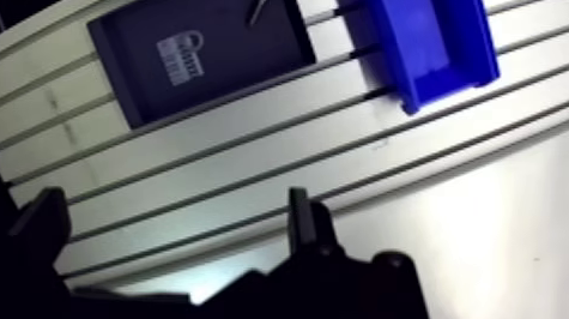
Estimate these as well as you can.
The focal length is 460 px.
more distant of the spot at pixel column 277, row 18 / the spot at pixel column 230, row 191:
The spot at pixel column 230, row 191.
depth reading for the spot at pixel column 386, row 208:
55.0 centimeters.
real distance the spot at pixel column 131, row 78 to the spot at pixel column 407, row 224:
37.2 centimeters.
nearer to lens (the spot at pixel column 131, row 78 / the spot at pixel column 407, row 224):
The spot at pixel column 131, row 78.
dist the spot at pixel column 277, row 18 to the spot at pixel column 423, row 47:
16.6 centimeters.
